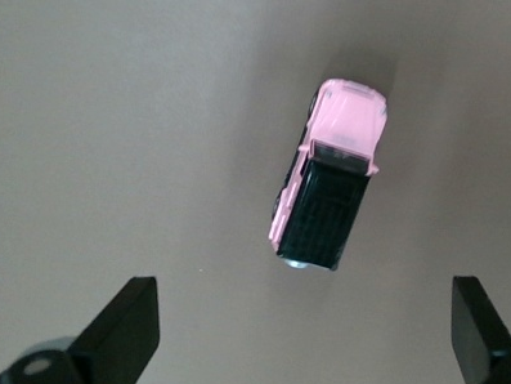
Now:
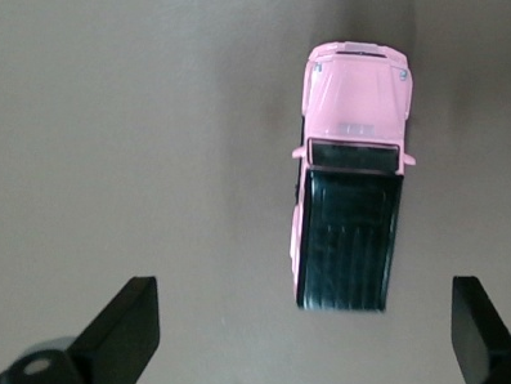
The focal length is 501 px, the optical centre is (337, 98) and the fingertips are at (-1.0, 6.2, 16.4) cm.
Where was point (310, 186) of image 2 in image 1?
[308, 171]
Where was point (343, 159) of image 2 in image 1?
[332, 158]
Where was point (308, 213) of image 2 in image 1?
[302, 189]
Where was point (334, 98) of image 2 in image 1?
[334, 117]
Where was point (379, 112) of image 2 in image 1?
[361, 133]
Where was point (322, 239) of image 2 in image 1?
[307, 208]
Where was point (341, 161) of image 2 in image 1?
[331, 159]
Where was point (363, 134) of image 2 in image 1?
[348, 145]
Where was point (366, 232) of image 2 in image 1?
[338, 210]
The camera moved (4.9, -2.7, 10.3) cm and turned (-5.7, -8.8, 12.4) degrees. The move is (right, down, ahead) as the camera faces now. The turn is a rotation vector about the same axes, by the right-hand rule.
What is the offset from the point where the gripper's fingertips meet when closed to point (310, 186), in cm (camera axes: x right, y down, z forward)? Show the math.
In image 1: (308, 171)
Lens distortion: small
With the camera's turn undone = (308, 171) rotated by (5.7, 8.8, -12.4) degrees = (395, 117)
Shift in x = 395 - 310 = 85 px
Pixels from centre = 395 - 337 = 58 px
Depth = (focal length × move right - pixels from centre × move ahead) / shift = (501 × 4.9 - 58 × 10.3) / 85 = (2454.9 - 597.4) / 85 = 1857.5 / 85 = 21.9 cm
Right of the camera = (x - centre x) × depth / focal length = (310 - 337) × 21.9 / 501 = -1.2 cm
Down from the camera = (y - centre y) × depth / focal length = (186 - 98) × 21.9 / 501 = 3.8 cm
From the fingertips = (right, down, depth) - fingertips = (-1.2, 3.8, 21.9) - (-1.0, 6.2, 16.4) = (-0.2, -2.4, 5.5) cm
If I closed now, would that point be between the fingertips? no
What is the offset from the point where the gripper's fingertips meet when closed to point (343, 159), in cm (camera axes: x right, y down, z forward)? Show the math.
In image 1: (332, 158)
Lens distortion: small
With the camera's turn undone = (332, 158) rotated by (5.7, 8.8, -12.4) degrees = (416, 100)
Shift in x = 416 - 343 = 73 px
Pixels from centre = 416 - 337 = 79 px
Depth = (focal length × move right - pixels from centre × move ahead) / shift = (501 × 4.9 - 79 × 10.3) / 73 = (2454.9 - 813.7) / 73 = 1641.2 / 73 = 22.5 cm
Right of the camera = (x - centre x) × depth / focal length = (343 - 337) × 22.5 / 501 = 0.3 cm
Down from the camera = (y - centre y) × depth / focal length = (159 - 98) × 22.5 / 501 = 2.7 cm
From the fingertips = (right, down, depth) - fingertips = (0.3, 2.7, 22.5) - (-1.0, 6.2, 16.4) = (1.3, -3.5, 6.1) cm
If I closed now, would that point be between the fingertips? no
